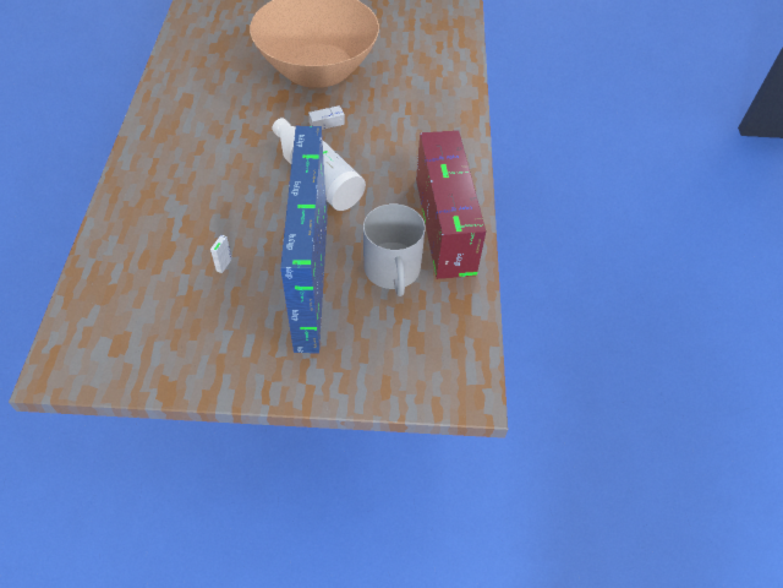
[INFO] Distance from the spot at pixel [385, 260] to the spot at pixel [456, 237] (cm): 10.7
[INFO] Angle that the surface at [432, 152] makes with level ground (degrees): 1
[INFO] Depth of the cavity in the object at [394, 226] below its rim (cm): 8.5
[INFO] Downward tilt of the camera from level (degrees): 54
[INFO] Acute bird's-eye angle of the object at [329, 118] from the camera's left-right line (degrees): 21
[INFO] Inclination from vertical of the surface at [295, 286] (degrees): 0
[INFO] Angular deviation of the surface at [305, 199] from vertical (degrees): 90
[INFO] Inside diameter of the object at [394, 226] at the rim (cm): 8.7
